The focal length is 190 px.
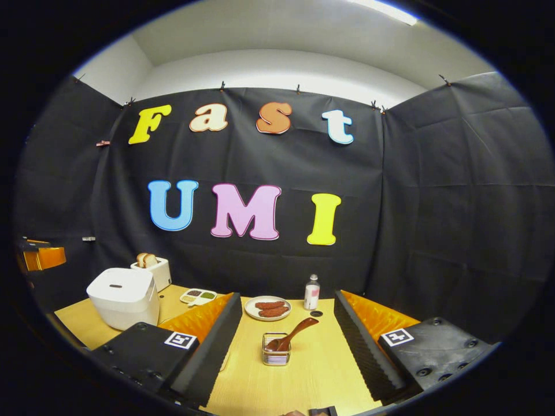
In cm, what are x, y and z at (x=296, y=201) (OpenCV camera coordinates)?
(9.9, -4.0, 98.7)

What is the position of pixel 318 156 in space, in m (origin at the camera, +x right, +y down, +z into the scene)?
(0.230, -0.334, 1.016)

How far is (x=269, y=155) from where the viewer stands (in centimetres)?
97.4

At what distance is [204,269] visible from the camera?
0.916 meters

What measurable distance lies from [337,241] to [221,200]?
0.687 metres

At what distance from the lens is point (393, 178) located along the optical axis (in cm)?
97.6

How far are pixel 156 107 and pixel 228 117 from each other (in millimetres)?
526

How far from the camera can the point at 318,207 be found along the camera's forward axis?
1005 mm

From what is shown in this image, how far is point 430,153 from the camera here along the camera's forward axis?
68.2 cm

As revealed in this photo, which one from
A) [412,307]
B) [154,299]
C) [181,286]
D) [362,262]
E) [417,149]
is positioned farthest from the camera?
[362,262]

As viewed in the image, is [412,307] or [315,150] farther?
[315,150]

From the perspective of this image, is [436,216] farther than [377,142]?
No

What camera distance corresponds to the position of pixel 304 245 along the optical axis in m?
0.988

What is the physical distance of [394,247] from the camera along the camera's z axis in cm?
88.7

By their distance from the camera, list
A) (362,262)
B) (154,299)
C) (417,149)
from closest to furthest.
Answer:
1. (154,299)
2. (417,149)
3. (362,262)

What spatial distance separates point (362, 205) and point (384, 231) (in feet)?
0.772

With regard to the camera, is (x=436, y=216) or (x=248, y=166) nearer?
(x=436, y=216)

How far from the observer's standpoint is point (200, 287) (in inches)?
35.88

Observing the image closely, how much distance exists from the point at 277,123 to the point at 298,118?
135 mm

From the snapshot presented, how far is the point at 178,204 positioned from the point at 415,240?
125.0 cm

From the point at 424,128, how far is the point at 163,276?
5.486 feet

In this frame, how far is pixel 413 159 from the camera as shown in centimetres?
81.9

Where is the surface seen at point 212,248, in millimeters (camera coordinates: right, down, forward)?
(-345, 241, 923)
